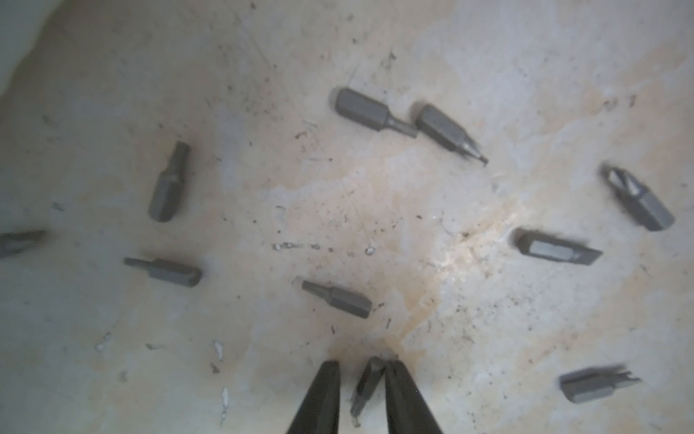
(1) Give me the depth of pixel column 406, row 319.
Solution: around 8.6 cm
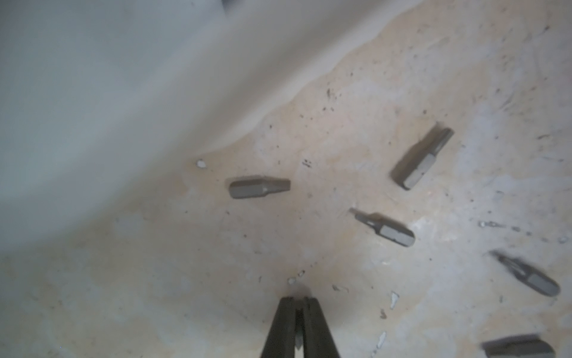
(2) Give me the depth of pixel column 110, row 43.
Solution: around 7.7 cm
